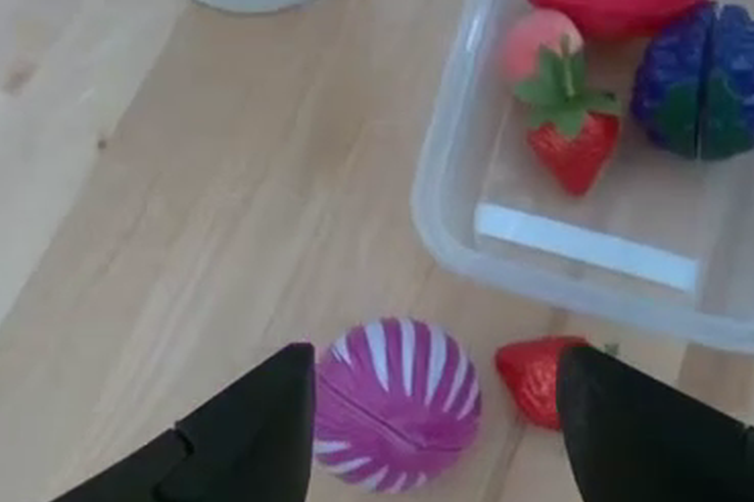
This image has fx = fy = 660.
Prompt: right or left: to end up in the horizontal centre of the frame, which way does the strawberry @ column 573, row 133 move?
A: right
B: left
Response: B

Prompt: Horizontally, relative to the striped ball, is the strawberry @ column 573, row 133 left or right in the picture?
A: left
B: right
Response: B

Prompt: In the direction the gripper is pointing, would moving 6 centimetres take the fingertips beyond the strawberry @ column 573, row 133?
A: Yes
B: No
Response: B

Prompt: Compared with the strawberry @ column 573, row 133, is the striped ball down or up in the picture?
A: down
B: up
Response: A

